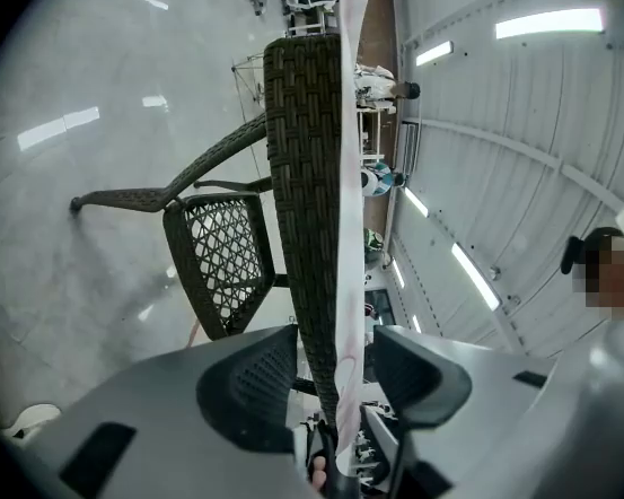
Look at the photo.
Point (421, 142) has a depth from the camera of 313.5 cm.
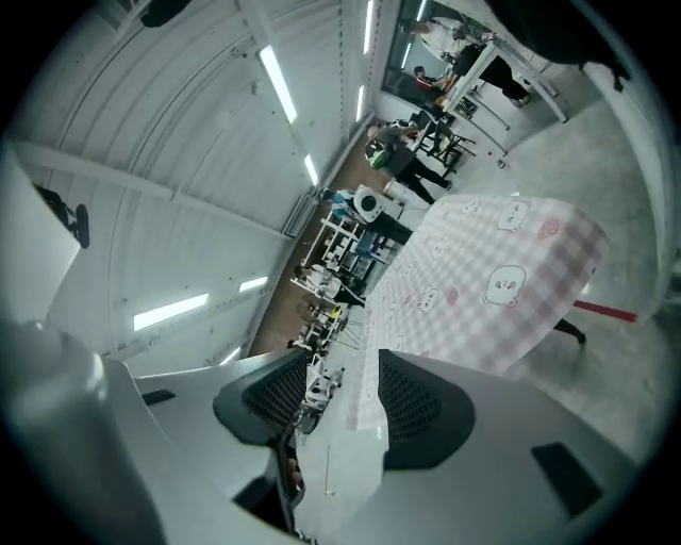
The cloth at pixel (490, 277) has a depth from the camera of 23.9 cm.
